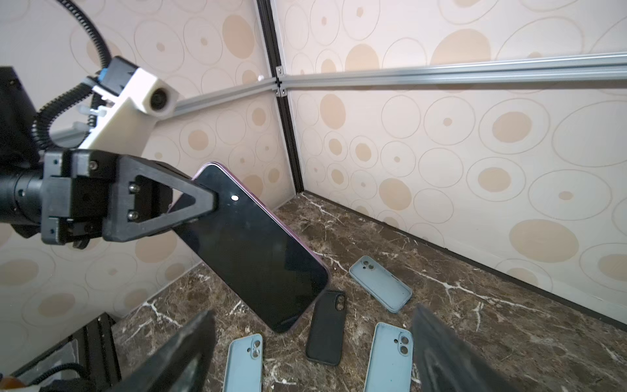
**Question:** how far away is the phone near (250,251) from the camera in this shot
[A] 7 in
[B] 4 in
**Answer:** A

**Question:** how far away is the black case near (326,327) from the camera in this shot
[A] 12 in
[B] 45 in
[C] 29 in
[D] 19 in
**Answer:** D

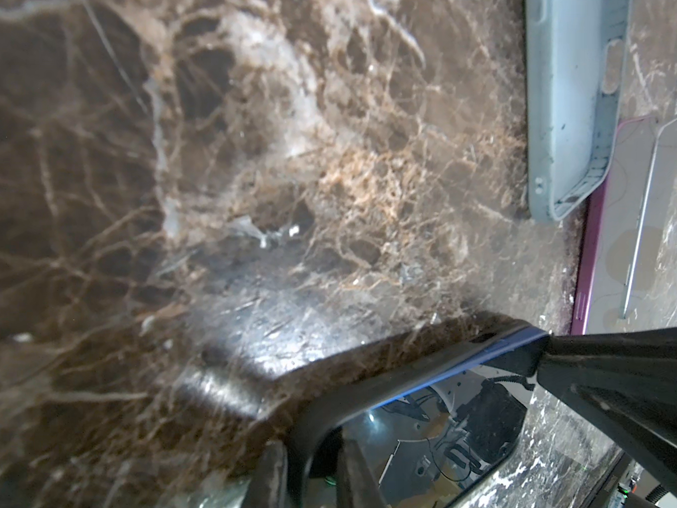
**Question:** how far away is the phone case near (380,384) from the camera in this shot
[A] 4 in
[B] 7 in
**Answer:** A

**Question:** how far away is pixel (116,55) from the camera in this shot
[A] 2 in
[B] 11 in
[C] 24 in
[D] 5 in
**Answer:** A

